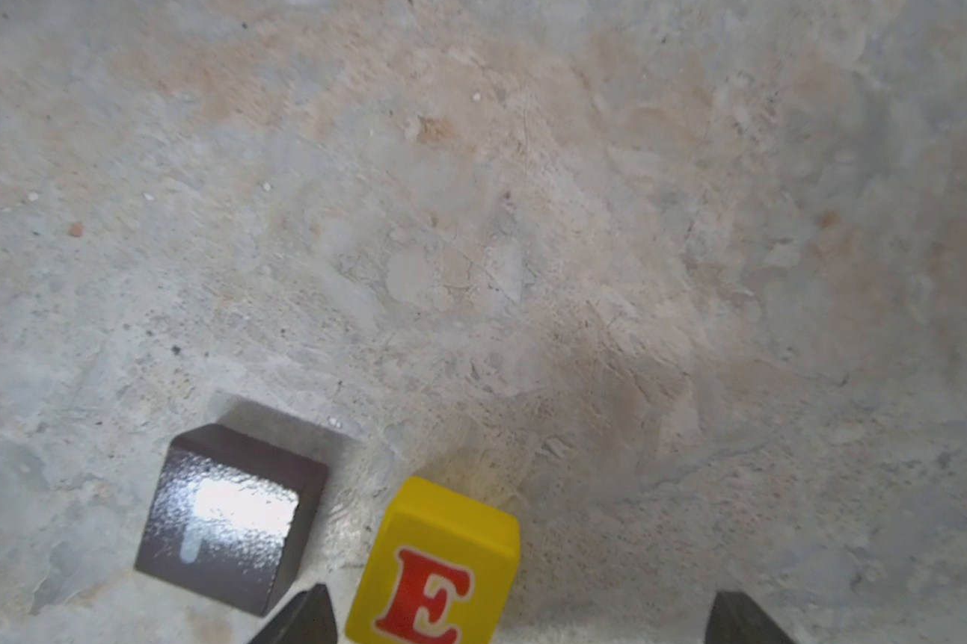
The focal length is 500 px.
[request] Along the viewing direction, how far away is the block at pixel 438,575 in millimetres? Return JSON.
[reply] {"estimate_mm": 104}
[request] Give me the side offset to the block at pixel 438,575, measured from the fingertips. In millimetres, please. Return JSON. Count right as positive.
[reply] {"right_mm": -17}
